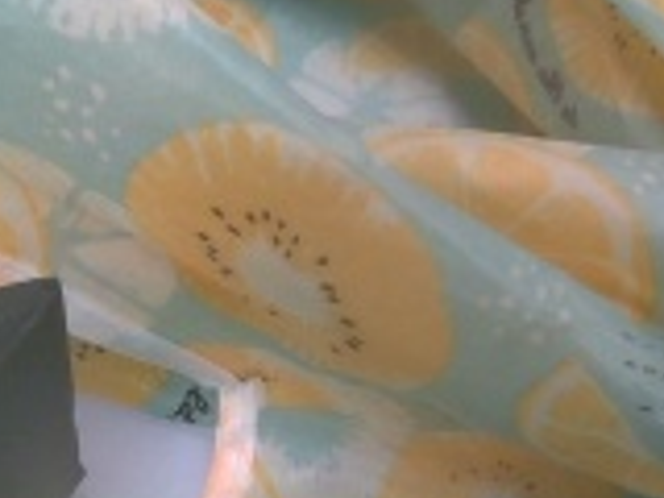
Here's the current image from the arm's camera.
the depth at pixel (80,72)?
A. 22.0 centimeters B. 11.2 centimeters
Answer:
B. 11.2 centimeters
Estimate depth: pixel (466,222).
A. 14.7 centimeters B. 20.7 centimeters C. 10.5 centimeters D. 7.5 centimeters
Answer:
C. 10.5 centimeters
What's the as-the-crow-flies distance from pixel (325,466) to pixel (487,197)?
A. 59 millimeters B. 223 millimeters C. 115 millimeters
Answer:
A. 59 millimeters
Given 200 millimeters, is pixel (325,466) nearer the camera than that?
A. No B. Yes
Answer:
B. Yes
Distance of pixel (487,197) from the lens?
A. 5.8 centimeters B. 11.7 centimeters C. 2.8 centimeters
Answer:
B. 11.7 centimeters
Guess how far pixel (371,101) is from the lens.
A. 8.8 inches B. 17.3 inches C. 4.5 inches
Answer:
A. 8.8 inches
